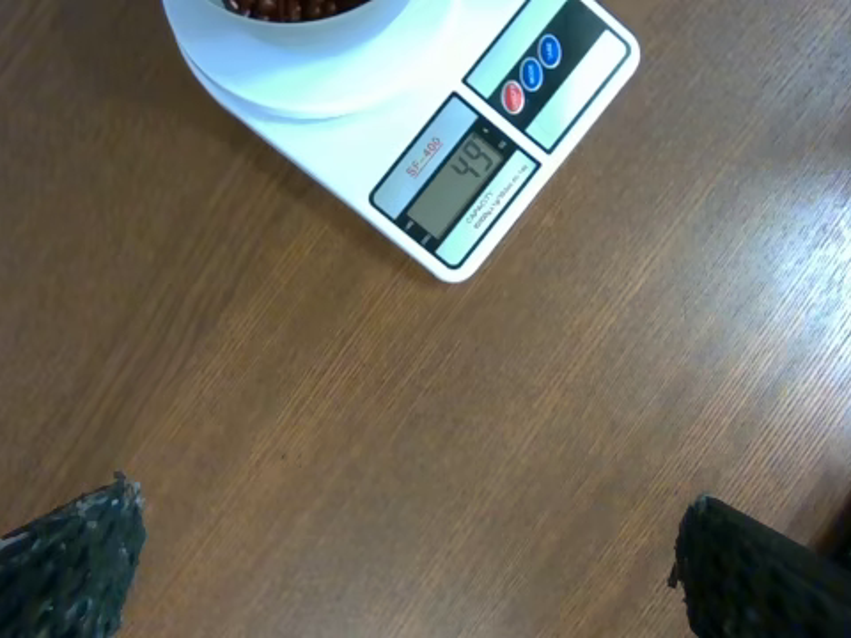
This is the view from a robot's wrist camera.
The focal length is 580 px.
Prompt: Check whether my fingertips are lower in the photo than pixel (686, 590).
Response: no

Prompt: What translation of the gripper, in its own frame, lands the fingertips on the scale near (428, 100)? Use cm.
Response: 0.5 cm right / 4.6 cm up / 22.5 cm forward

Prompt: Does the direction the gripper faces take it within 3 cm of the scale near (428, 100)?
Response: no

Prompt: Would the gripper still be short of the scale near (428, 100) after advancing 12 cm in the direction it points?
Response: yes

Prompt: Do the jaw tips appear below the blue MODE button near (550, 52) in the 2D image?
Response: yes

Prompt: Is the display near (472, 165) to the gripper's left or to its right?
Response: right

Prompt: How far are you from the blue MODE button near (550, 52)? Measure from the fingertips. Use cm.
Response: about 25.6 cm

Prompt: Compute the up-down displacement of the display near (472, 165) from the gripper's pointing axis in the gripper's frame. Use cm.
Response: 1.7 cm up

